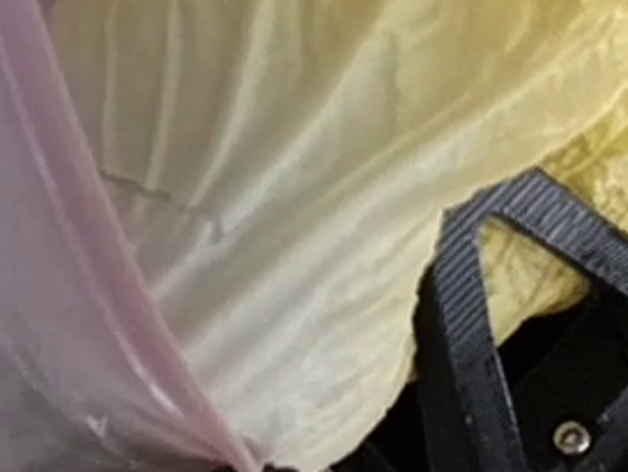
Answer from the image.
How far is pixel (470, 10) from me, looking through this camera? Roughly 7.5 centimeters
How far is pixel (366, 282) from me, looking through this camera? Roughly 9.4 centimeters
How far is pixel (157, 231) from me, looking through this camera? Roughly 8.7 centimeters
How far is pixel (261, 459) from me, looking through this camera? Roughly 9.9 centimeters
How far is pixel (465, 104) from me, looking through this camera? Roughly 7.8 centimeters
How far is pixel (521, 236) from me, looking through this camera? Roughly 13.2 centimeters
